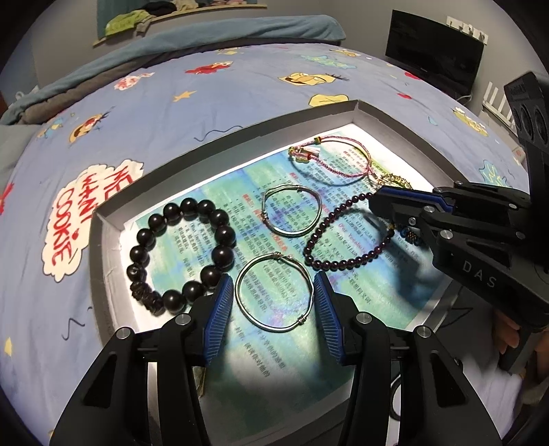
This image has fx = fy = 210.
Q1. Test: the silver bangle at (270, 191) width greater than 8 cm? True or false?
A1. False.

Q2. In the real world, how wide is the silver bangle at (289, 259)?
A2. 4.7 cm.

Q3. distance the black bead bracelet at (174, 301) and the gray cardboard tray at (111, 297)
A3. 4.8 cm.

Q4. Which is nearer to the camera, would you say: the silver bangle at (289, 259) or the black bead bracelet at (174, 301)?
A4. The black bead bracelet.

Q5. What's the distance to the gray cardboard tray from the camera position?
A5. 10.2 cm.

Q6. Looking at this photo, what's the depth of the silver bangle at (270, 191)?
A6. 16.7 cm.

